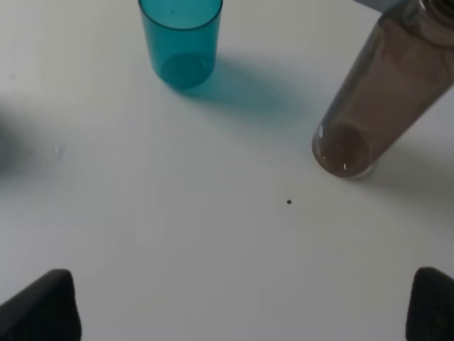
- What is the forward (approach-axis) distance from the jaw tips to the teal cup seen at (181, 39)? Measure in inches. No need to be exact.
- 11 in
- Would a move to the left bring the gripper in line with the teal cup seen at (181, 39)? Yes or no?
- yes
